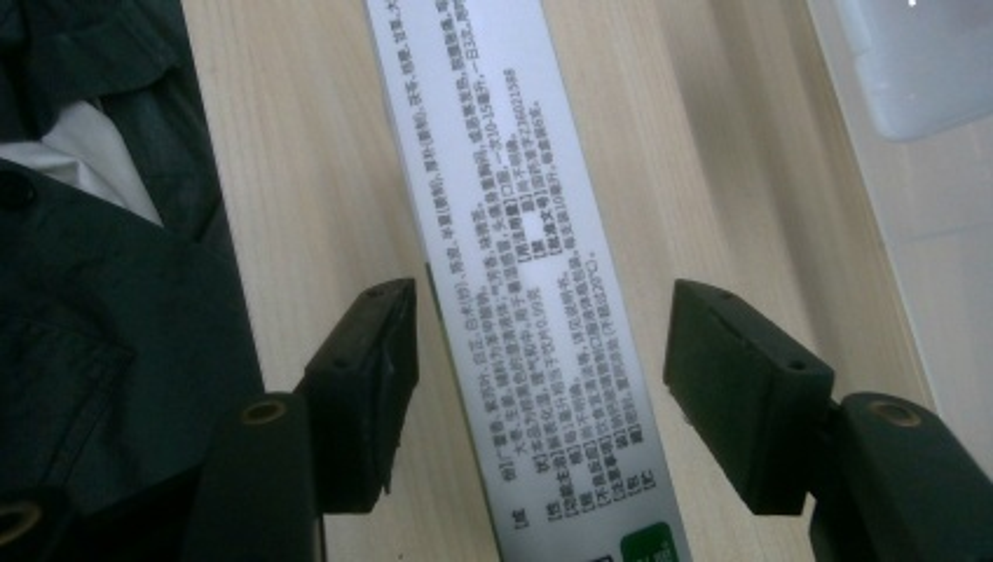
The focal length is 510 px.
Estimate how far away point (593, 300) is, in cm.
7.6
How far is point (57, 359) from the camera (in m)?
0.215
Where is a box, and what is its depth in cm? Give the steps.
Location: (514, 270)
Edges: (439, 304), (611, 259)
Size in pixels = sqrt((611 - 439)^2 + (304 - 259)^2) = 178 px
True size ≈ 2.7 cm
Depth = focal length * true size / size in pixels = 510 * 2.7 / 178 = 7.7 cm
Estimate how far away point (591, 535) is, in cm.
7.3
